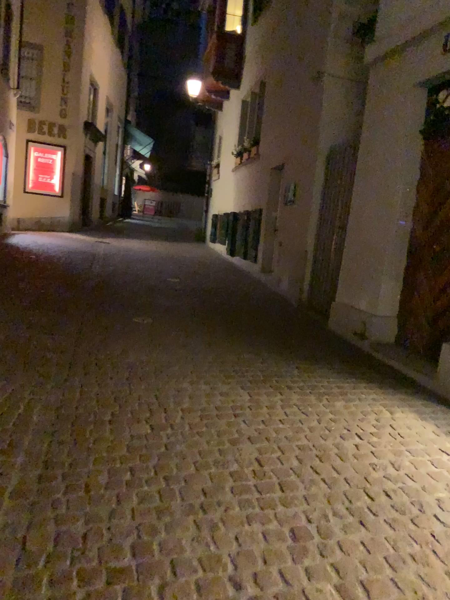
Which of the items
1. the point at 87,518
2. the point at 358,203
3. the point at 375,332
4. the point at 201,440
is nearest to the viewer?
the point at 87,518

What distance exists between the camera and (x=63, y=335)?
4355mm

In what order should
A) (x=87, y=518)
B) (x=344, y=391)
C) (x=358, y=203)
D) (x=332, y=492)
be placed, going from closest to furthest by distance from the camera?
1. (x=87, y=518)
2. (x=332, y=492)
3. (x=344, y=391)
4. (x=358, y=203)

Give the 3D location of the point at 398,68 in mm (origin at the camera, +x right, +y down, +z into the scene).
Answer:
(1570, -2031, 4480)

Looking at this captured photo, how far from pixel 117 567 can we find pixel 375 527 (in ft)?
3.42

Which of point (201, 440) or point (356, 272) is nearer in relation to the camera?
point (201, 440)

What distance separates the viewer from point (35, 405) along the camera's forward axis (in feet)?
9.73

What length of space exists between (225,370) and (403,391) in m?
1.32

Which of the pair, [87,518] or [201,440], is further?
[201,440]

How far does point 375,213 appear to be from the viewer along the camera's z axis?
15.8 ft

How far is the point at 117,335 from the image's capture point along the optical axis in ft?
14.8

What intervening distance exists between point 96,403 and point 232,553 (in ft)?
4.92

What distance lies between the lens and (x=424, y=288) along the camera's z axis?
4344 mm

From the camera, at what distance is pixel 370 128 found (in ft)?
16.1

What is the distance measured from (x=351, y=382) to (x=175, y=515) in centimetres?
210

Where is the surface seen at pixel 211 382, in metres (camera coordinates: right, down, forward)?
(-0.09, 0.63, 3.56)

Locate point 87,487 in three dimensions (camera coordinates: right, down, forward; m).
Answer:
(-0.61, 0.86, 2.20)

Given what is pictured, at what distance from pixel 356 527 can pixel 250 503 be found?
44cm

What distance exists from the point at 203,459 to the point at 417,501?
1013 millimetres

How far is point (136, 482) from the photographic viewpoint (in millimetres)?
2256

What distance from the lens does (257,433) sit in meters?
2.81

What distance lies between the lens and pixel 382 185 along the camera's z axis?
4750mm

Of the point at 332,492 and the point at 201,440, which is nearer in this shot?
the point at 332,492
